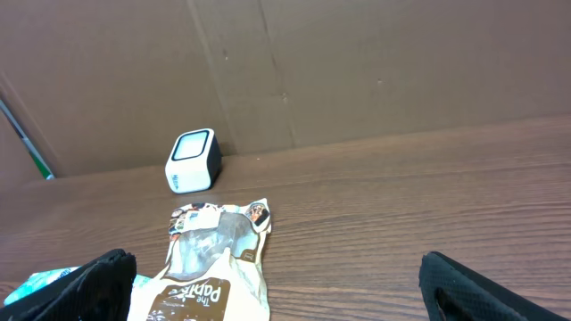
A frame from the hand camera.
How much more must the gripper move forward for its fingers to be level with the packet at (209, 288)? 13.5 cm
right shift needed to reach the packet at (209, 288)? no
